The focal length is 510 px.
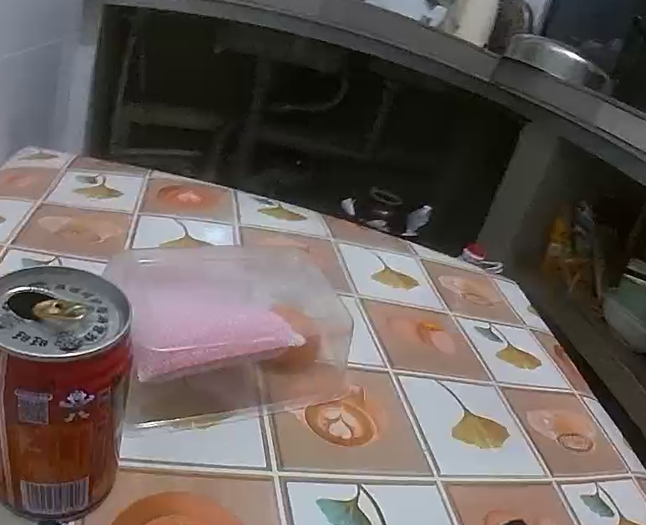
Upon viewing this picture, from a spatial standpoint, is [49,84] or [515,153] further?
[515,153]

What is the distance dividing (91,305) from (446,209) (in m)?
1.416

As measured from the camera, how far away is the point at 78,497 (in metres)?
0.169

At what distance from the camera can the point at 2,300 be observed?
0.159 m

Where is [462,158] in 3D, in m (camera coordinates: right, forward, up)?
(0.421, 1.505, 0.329)

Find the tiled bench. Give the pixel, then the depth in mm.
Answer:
[359, 461], 262 mm

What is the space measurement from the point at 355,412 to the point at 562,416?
0.625 feet

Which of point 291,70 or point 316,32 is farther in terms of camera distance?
point 291,70

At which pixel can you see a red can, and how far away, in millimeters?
(52,394), 143 millimeters

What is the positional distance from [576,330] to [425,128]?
30.97 inches

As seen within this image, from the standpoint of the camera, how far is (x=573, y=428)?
35.7 centimetres

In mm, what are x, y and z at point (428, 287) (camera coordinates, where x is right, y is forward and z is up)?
(102, 494, -22)

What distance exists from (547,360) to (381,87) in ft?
3.576

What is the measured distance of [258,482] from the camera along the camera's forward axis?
0.227m

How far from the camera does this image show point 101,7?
901 millimetres

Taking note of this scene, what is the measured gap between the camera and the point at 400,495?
0.247 metres

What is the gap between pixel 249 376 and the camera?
297 mm

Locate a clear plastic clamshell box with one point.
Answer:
(229, 335)

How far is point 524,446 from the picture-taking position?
318mm

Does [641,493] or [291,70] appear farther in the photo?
[291,70]
